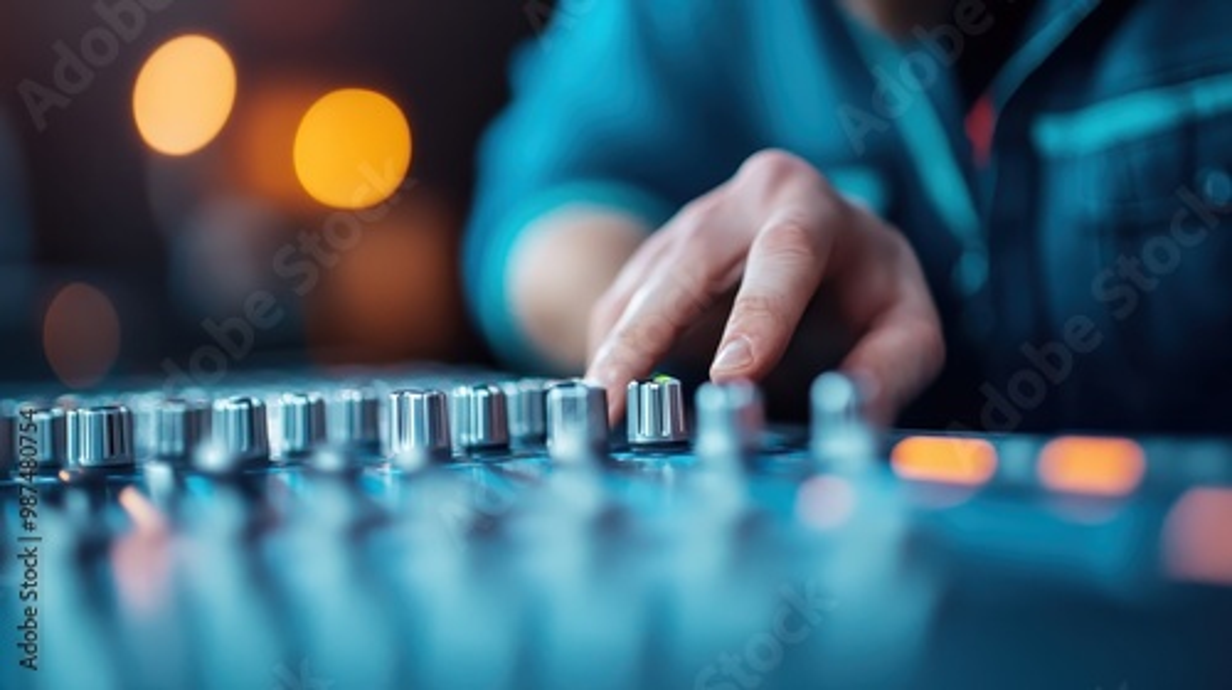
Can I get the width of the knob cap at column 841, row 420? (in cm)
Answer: around 1.0 centimetres
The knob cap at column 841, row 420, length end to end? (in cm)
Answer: around 1.7 centimetres
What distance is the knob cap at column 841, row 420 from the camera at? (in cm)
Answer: around 34.6 centimetres
